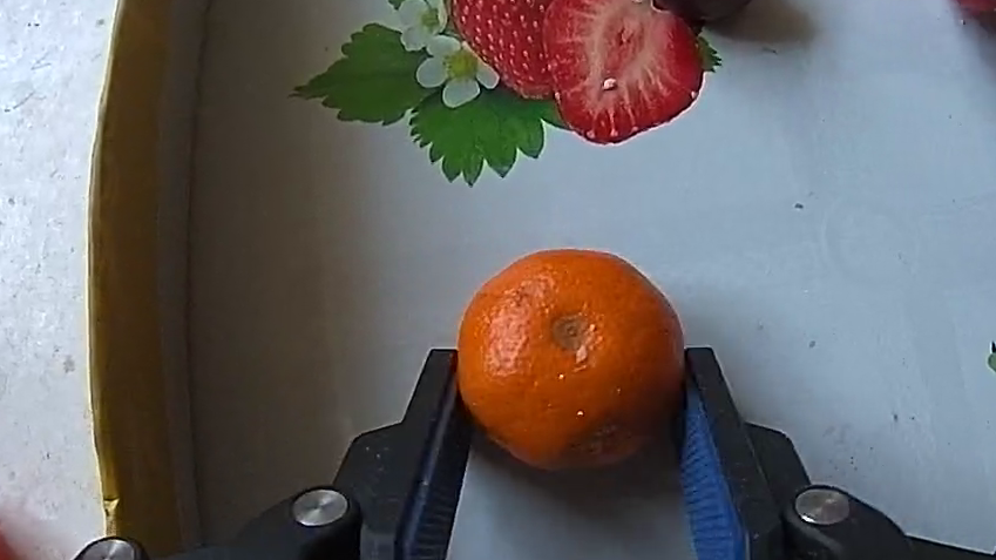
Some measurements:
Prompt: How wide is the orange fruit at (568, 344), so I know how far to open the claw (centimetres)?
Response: 3.4

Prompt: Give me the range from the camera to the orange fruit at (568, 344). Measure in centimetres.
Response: 10.2

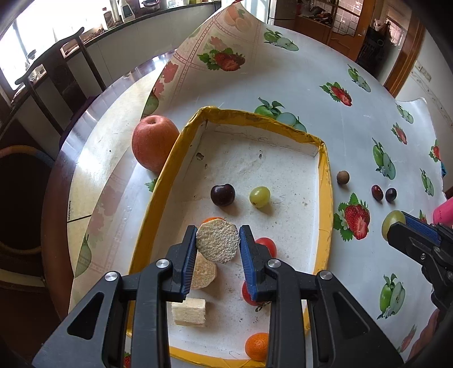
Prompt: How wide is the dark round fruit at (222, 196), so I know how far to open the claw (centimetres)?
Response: 2.8

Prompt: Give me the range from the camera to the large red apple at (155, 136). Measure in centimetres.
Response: 18.9

